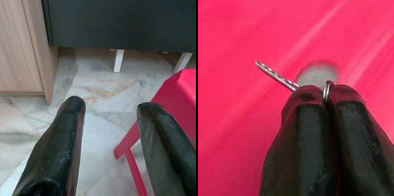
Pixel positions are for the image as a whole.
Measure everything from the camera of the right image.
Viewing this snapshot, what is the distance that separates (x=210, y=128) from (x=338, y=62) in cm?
9.0

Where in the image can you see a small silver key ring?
(326,90)

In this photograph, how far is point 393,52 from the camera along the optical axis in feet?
0.549

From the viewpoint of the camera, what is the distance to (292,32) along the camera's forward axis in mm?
182

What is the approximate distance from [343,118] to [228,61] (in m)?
0.126

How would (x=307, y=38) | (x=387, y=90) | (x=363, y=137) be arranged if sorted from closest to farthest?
(x=363, y=137) < (x=387, y=90) < (x=307, y=38)

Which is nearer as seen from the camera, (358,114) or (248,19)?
(358,114)

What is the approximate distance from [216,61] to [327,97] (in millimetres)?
112

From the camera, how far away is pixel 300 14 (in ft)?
0.622

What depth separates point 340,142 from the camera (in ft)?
0.207

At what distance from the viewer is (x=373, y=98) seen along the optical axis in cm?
15.2

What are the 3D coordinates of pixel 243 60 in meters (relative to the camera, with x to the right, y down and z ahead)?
(-0.036, -0.026, 0.173)

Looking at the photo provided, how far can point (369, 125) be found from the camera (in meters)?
0.066

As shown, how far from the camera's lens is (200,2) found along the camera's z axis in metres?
0.206

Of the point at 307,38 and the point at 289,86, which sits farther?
the point at 307,38

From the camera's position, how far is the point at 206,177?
0.140m

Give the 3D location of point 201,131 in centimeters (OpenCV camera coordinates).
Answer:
(-5.5, 1.9, 15.3)

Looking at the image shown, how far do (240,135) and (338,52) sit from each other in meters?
0.084
